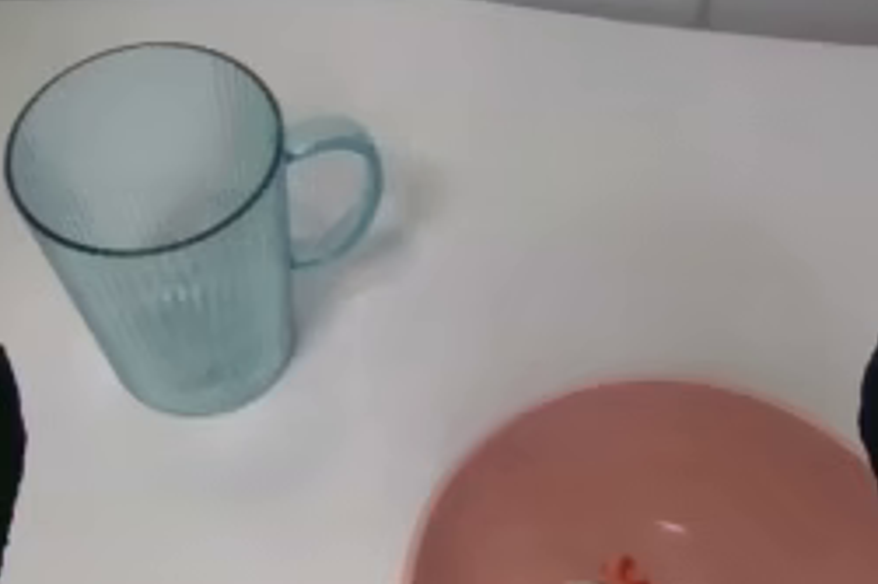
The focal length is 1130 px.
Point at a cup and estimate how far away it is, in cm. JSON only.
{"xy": [152, 145], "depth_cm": 38.7}
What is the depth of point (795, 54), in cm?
49.5
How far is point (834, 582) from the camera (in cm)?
33.5
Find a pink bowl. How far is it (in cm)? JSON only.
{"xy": [680, 477], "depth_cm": 35.7}
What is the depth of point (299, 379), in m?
0.43
